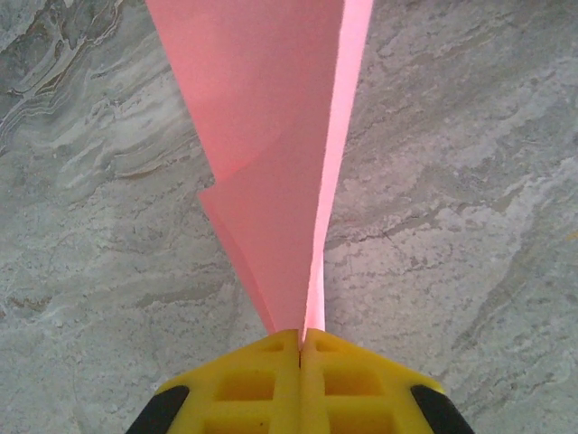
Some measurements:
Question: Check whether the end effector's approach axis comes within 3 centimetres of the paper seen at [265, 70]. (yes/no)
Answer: No.

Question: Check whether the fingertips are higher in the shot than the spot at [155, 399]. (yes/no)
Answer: Yes.

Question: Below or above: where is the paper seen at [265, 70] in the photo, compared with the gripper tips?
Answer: The paper seen at [265, 70] appears above the gripper tips in the photo.

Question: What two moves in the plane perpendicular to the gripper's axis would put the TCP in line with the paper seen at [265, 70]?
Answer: Left 1 centimetre, up 6 centimetres.

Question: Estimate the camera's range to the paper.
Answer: 13 centimetres.

